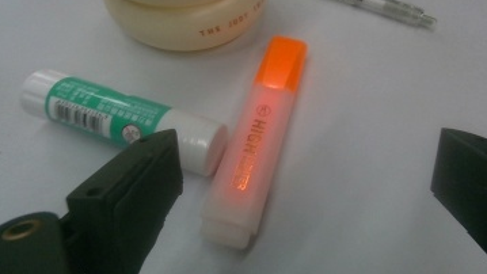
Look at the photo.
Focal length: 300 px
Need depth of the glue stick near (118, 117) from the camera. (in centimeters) approx. 13.4 cm
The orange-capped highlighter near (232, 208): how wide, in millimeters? approx. 23 mm
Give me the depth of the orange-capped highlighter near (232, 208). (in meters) approx. 0.126 m
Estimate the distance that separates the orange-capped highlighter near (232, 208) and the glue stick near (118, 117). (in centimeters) approx. 6.7 cm
